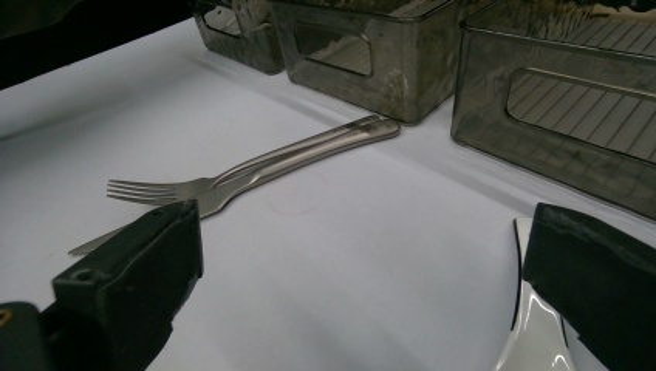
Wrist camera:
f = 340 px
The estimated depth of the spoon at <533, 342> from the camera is 5.2 inches.
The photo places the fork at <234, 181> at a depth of 9.1 inches.
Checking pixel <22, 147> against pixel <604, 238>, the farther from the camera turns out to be pixel <22, 147>.
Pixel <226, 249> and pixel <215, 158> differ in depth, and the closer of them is pixel <226, 249>.
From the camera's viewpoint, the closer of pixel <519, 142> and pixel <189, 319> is pixel <189, 319>.
